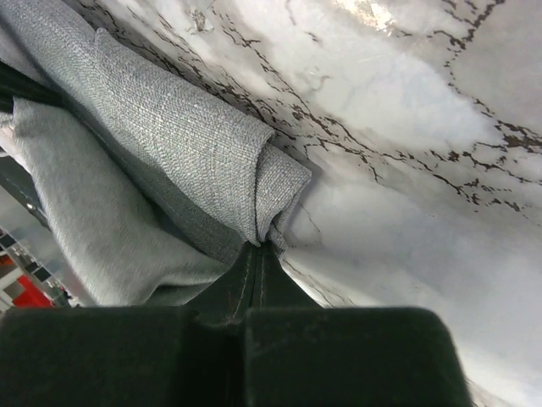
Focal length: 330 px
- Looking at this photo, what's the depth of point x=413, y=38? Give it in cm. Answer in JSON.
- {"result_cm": 7.1}
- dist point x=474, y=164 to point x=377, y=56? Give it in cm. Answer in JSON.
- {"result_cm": 3.5}
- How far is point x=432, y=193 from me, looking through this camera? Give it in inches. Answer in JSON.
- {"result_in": 3.6}
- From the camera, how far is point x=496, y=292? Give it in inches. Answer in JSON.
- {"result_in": 3.9}
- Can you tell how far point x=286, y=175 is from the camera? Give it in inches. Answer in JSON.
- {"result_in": 4.2}
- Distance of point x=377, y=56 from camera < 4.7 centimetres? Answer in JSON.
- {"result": false}
